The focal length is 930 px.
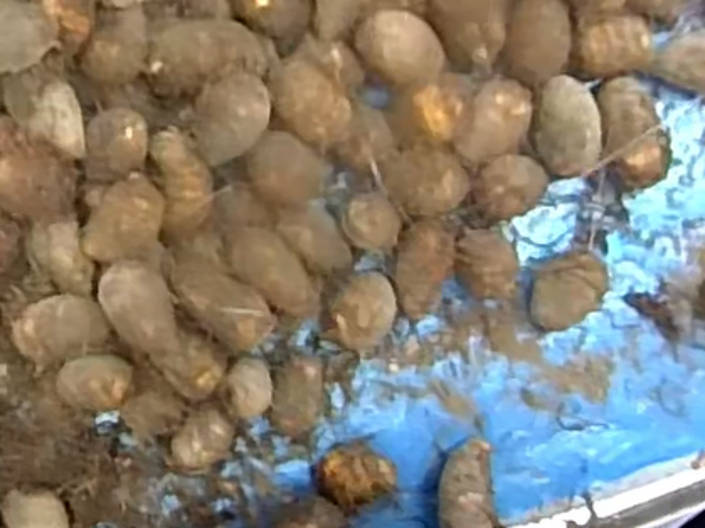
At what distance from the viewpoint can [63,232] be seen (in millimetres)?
516

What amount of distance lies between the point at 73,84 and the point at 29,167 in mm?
69

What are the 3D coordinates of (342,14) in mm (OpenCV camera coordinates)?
(-8, -137, 547)

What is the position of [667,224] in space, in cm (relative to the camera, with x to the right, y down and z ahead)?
(19.7, -2.2, 62.2)

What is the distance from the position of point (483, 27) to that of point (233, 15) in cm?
14.5

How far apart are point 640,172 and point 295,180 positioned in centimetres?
20.9

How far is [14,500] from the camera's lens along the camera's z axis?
1.743ft

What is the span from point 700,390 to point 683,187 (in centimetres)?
13.0

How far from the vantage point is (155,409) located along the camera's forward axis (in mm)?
541

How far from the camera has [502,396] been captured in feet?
1.99

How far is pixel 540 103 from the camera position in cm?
58.5

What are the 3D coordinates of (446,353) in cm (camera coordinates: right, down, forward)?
(5.9, 5.9, 60.3)

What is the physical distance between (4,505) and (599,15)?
17.96 inches

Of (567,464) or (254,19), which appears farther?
(567,464)

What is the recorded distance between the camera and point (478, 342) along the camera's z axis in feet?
1.99

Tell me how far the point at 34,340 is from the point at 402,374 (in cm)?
22.9

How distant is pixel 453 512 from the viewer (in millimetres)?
569

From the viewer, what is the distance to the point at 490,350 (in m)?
0.61

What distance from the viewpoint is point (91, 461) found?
56.0cm
